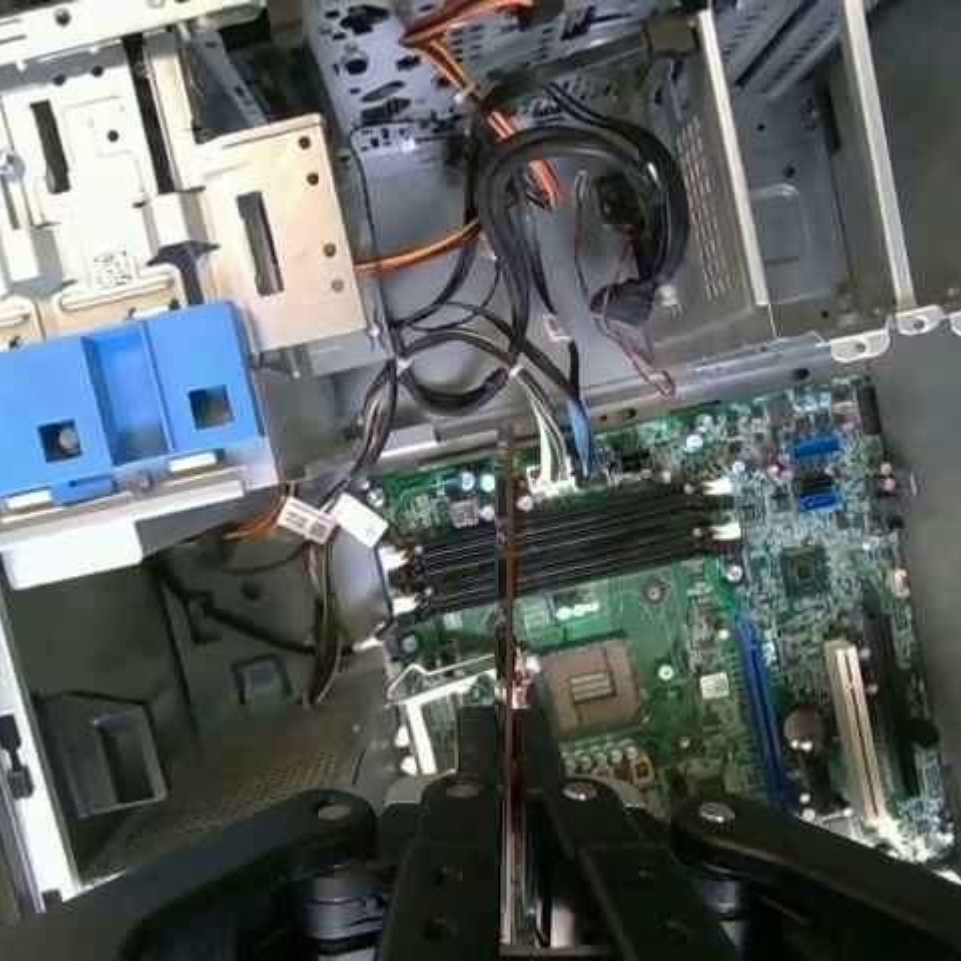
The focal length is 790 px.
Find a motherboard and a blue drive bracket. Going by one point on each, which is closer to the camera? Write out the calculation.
Motherboard: pixel (715, 615), depth ≈ 37.6 cm
Blue drive bracket: pixel (61, 415), depth ≈ 21.6 cm
Compare the depths: 21.6 < 37.6
Closer: blue drive bracket
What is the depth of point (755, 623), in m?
0.376
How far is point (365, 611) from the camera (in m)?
0.379
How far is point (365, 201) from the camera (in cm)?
34.9
